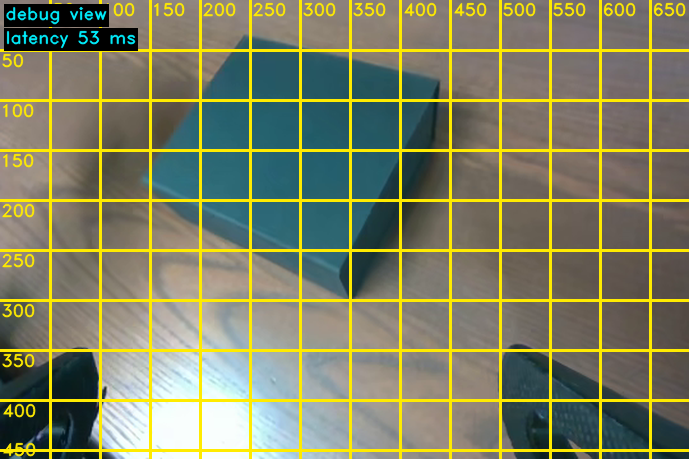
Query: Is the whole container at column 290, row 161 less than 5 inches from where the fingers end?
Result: no
